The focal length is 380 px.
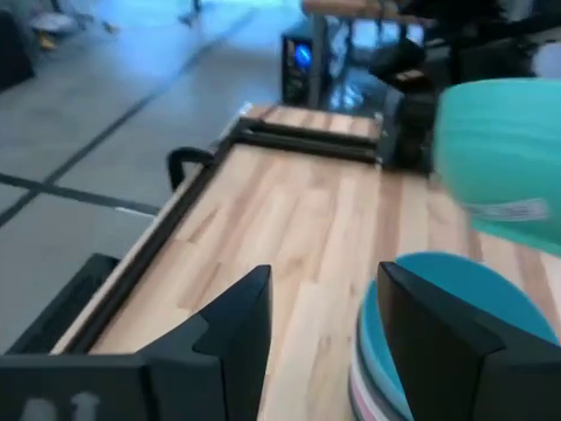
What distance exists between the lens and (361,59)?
298.4 centimetres

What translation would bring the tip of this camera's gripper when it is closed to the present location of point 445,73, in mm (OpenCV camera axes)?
(113, -124, 174)

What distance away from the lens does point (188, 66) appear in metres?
3.53

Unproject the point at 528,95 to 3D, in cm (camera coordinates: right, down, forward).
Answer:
(10.9, -5.1, 16.3)

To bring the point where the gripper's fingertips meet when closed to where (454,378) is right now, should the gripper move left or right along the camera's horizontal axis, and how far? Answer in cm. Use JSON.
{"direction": "right", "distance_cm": 1.8}

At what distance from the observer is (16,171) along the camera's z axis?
228.7 centimetres

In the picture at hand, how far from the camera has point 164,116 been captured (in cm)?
280.0

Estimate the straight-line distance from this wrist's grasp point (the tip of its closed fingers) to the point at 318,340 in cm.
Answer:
40.3

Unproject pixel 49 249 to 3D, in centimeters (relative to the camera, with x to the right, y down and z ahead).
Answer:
(-108.8, 18.5, 178.7)

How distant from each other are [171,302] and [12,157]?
246.8cm

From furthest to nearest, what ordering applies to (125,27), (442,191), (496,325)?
(125,27) → (442,191) → (496,325)

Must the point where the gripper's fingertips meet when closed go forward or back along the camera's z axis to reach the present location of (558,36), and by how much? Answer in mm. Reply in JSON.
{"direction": "forward", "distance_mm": 133}

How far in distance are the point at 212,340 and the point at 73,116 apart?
3215mm

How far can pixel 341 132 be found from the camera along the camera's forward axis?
870 millimetres

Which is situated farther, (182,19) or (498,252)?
(182,19)

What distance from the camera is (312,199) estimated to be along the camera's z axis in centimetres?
69.8

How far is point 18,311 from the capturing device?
60.29 inches

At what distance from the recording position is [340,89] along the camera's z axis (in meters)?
2.91

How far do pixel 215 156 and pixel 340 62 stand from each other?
2.58m

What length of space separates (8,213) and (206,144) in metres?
1.16

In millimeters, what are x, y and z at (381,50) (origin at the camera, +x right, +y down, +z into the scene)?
(92, -146, 345)

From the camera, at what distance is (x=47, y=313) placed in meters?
0.83

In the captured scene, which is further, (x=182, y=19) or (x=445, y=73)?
(x=182, y=19)

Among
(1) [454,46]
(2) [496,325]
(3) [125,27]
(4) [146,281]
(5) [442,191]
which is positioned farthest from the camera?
(3) [125,27]

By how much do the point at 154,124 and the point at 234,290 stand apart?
9.309 ft

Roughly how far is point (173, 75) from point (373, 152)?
118.55 inches
